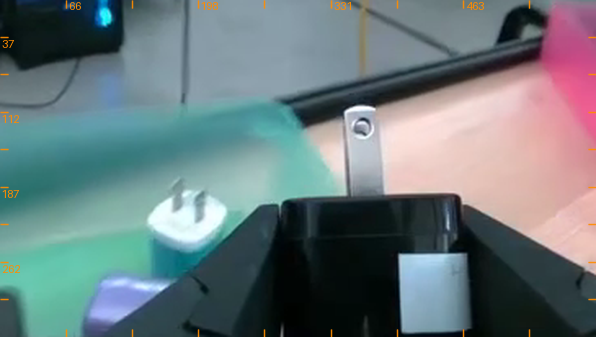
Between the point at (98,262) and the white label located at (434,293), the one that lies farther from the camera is the point at (98,262).
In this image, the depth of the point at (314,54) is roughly 2.57 metres.
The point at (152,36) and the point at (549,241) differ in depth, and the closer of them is the point at (549,241).
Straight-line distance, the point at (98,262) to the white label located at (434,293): 0.22 metres.
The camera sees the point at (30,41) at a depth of 2.15 metres.
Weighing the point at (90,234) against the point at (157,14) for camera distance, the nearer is the point at (90,234).
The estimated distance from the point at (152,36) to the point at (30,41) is 0.57 metres.
